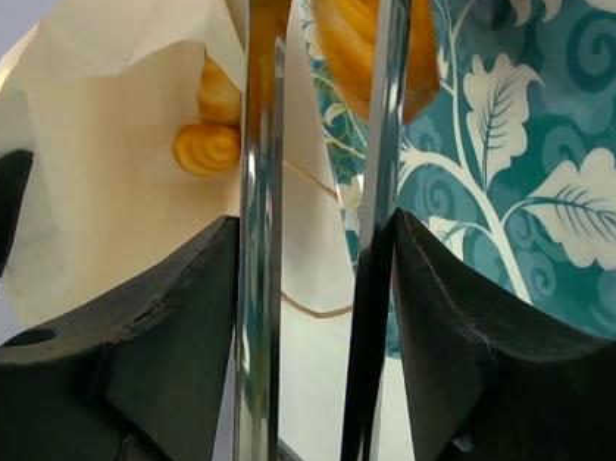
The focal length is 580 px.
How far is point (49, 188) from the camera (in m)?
0.425
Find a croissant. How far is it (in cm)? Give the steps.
Pixel: (205, 149)
Endpoints: (206, 124), (206, 176)
Size in pixels = 176 - 124 = 52 px
Real size ≈ 5.6 cm
Distance from the camera = focal length · real size / size in pixels = 580 · 5.6 / 52 = 62.5 cm
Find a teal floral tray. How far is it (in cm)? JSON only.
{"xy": [603, 156], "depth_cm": 19.4}
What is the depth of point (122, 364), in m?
0.067
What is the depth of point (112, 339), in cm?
7.3
